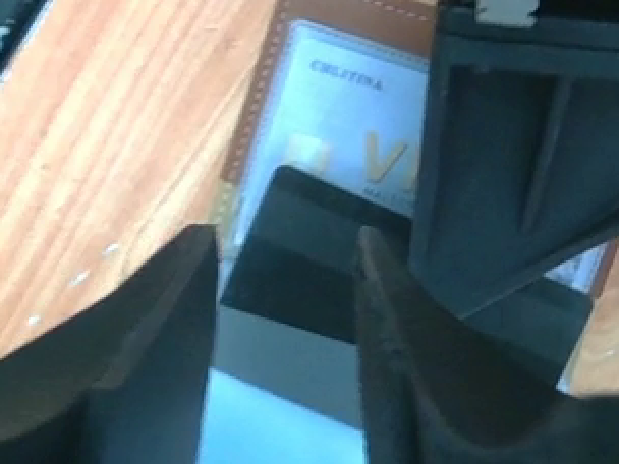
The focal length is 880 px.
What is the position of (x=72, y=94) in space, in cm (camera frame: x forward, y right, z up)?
(22.0, -6.0, 3.5)

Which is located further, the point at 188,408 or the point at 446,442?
the point at 188,408

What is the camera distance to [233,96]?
22.1cm

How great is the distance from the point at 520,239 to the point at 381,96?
0.048m

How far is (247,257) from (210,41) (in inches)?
2.16

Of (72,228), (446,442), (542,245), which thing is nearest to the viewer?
(446,442)

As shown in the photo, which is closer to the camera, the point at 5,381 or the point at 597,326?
the point at 5,381

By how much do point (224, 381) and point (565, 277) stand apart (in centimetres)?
8.8

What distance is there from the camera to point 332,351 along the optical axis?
22.1cm

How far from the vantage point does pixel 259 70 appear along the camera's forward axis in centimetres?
21.9

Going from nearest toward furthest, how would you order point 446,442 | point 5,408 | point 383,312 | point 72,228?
point 446,442
point 5,408
point 383,312
point 72,228

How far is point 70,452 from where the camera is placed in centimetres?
6.5

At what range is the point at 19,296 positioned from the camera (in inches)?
9.04

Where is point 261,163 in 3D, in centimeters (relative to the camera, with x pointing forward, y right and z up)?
(21.2, -1.2, 1.7)

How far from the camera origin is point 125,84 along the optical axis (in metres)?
0.220

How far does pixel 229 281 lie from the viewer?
0.217 metres

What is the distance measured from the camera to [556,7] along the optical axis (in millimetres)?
147

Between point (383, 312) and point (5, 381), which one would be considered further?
point (383, 312)

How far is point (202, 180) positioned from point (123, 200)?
0.021 metres

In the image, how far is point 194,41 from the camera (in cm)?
21.8

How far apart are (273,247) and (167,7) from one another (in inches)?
2.59

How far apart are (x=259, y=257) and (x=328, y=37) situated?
5.6cm

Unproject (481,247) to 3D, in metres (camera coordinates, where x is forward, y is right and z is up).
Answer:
(0.194, 0.038, -0.003)
